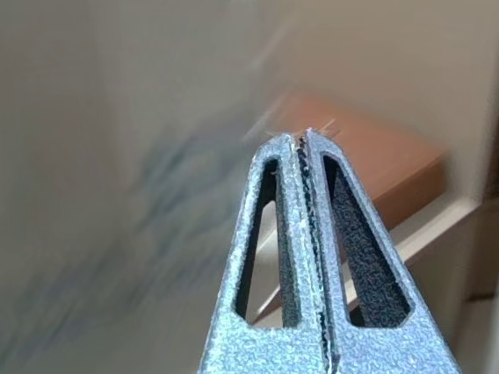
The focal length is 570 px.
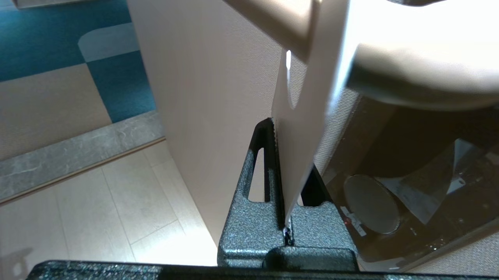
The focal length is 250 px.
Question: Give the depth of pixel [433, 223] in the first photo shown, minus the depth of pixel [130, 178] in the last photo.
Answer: -25.5 centimetres

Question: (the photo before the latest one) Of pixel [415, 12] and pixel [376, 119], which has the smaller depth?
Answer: pixel [415, 12]

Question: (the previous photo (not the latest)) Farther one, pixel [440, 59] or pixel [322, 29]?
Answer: pixel [322, 29]

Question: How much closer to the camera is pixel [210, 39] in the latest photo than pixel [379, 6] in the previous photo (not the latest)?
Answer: 58.5 centimetres

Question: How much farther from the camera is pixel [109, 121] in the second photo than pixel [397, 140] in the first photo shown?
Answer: 43.1 centimetres

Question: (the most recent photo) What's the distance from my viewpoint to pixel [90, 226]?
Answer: 102.6 centimetres

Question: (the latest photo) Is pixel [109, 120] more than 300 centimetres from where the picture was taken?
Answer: no

